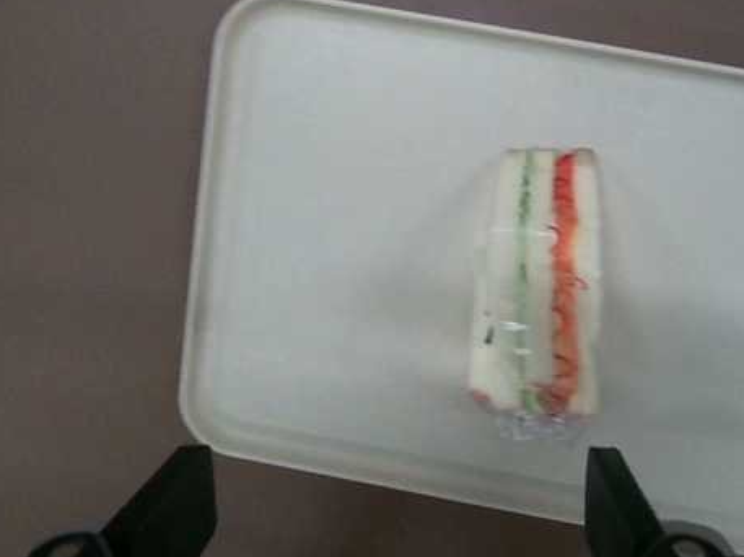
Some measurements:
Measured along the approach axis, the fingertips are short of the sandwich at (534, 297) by 5.7in.
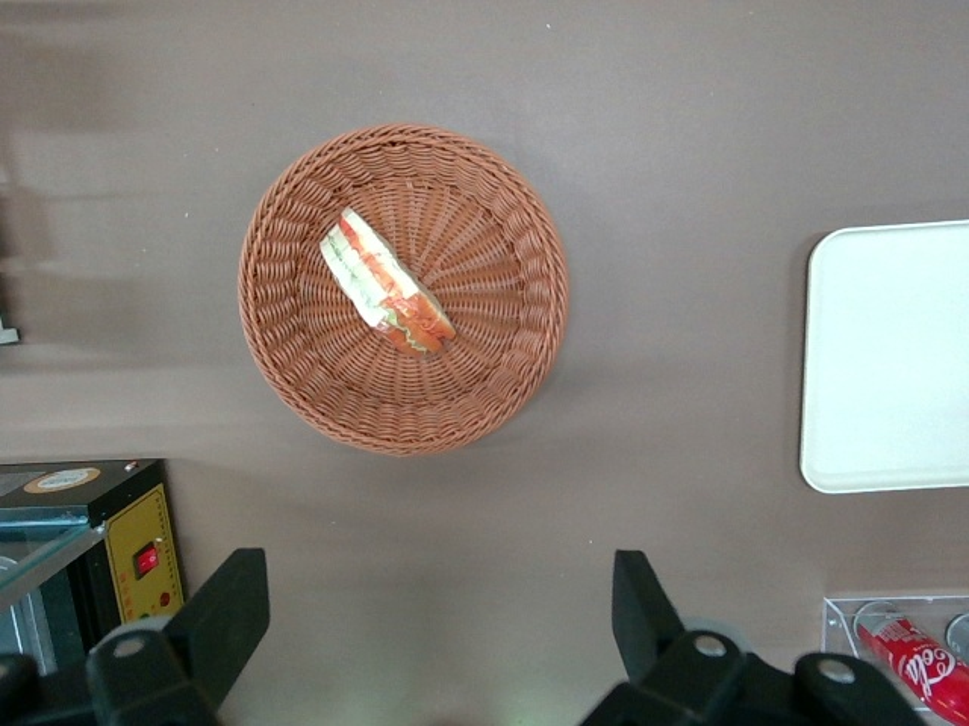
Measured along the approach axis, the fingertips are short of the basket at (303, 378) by 15.6in.
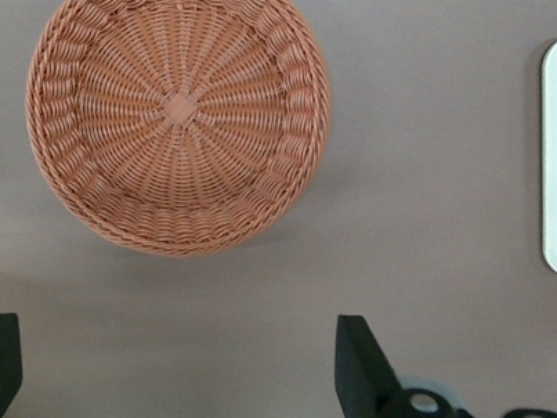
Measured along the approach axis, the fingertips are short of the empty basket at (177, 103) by 16.0in.
